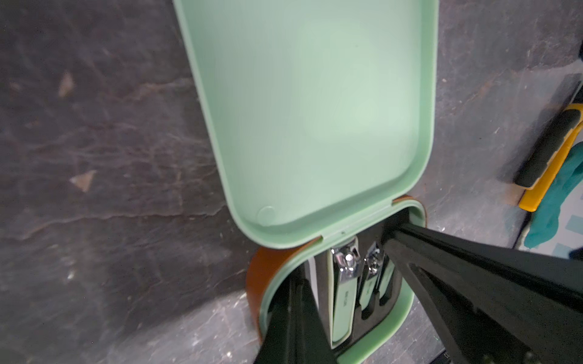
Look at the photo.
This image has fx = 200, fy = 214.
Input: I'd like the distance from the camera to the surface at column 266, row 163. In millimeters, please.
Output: 78 millimeters.
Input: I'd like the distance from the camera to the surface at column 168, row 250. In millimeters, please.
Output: 76 millimeters.
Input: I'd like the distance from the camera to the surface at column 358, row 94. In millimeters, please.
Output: 86 millimeters.
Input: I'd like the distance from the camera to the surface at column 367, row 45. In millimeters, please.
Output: 83 millimeters.
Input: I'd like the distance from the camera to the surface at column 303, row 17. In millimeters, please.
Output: 70 millimeters.
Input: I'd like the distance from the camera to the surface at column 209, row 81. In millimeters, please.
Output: 66 millimeters.
